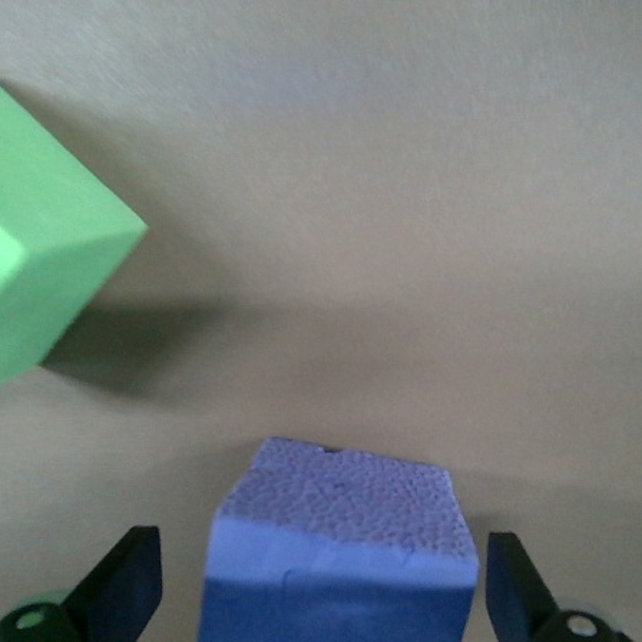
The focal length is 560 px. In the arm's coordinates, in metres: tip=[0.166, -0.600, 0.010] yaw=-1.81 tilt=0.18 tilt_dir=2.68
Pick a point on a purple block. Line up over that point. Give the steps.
Purple block: pixel (344, 566)
Going straight down, the gripper lands at: (325, 560)
Gap right in the image: about 0.008 m
Gap up in the image: about 0.026 m
Image right, in the arm's axes = (cos(yaw), sin(yaw)) = (cos(-1.81), sin(-1.81)) = (-0.237, -0.972)
Image up, in the arm's axes = (-sin(yaw), cos(yaw)) = (0.972, -0.237)
Move = gap right * image right + gap up * image up = 0.008 * (-0.237, -0.972) + 0.026 * (0.972, -0.237) = (0.023, -0.014) m
Goal = tip + move = (0.166, -0.600) + (0.023, -0.014) = (0.189, -0.614) m
Length of the move = sqrt(0.023^2 + (-0.014)^2) = 0.027 m
Lined up to begin with (within 0.02 m)? 0.027 >= 0.02, so no
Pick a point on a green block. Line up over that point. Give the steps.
Green block: pixel (13, 235)
Going straight down, the gripper lands at: (325, 560)
Gap right in the image: about -0.052 m
Gap up in the image: about 0.098 m
Image right, in the arm's axes = (cos(yaw), sin(yaw)) = (cos(-1.81), sin(-1.81)) = (-0.237, -0.972)
Image up, in the arm's axes = (-sin(yaw), cos(yaw)) = (0.972, -0.237)
Move = gap right * image right + gap up * image up = -0.052 * (-0.237, -0.972) + 0.098 * (0.972, -0.237) = (0.108, 0.027) m
Goal = tip + move = (0.166, -0.600) + (0.108, 0.027) = (0.274, -0.573) m
Length of the move = sqrt(0.108^2 + 0.027^2) = 0.111 m
Lined up to begin with (within 0.02 m)? 0.111 >= 0.02, so no
